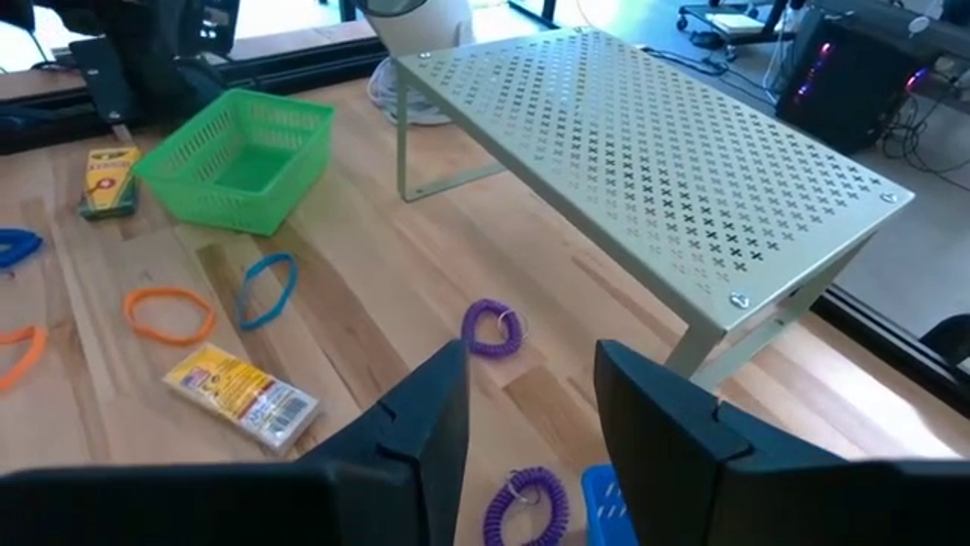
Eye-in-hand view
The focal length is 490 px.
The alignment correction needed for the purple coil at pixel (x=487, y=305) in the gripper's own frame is 0.017 meters left and 0.106 meters down.
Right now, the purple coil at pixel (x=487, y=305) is 0.283 meters from the gripper tips.
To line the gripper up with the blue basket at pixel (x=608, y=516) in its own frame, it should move 0.046 meters right and 0.143 meters down.
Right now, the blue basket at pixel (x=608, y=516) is 0.174 meters from the gripper tips.
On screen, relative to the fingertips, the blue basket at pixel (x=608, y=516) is lower.
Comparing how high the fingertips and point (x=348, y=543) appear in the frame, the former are higher.
